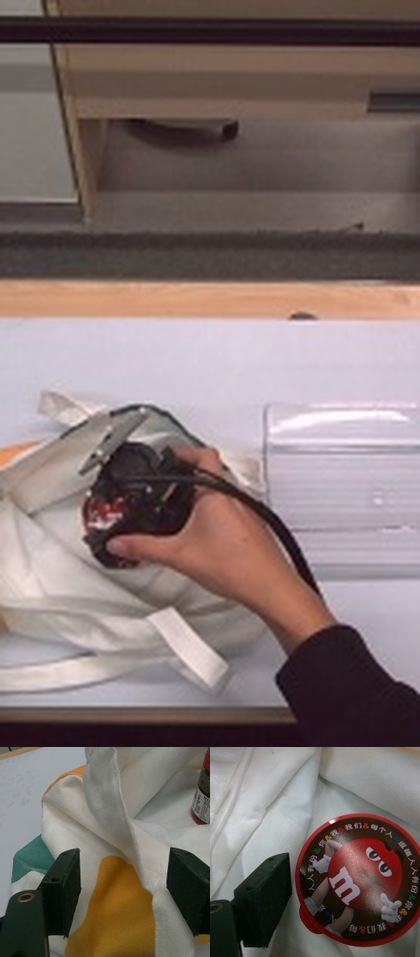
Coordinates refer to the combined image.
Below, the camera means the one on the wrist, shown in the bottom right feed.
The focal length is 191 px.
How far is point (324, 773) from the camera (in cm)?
17.5
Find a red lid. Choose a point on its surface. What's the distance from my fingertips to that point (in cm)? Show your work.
Where the fingertips would meet: at (356, 862), depth: about 11.2 cm
Red lid: at (361, 878), depth: about 8.7 cm
Forward = object depth - fingertip depth = 8.7 - 11.2 = -2.5 cm
Right of the fingertips: about 0.1 cm
Down from the fingertips: about 0.6 cm
Straight-line distance = sqrt(forward^2 + right^2 + down^2) = sqrt((-2.5)^2 + 0.1^2 + 0.6^2) = 2.6 cm
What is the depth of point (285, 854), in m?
0.095
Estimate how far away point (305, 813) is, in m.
0.163
